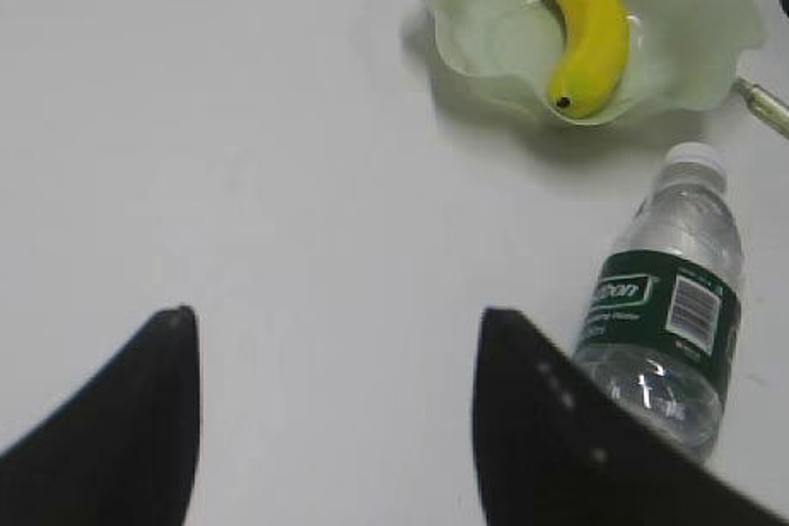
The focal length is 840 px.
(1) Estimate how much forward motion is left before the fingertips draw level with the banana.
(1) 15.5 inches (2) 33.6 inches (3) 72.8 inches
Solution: (1) 15.5 inches
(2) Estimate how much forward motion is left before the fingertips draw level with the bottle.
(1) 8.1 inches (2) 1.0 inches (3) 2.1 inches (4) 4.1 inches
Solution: (1) 8.1 inches
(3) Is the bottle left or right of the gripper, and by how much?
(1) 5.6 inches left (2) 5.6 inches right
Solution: (2) 5.6 inches right
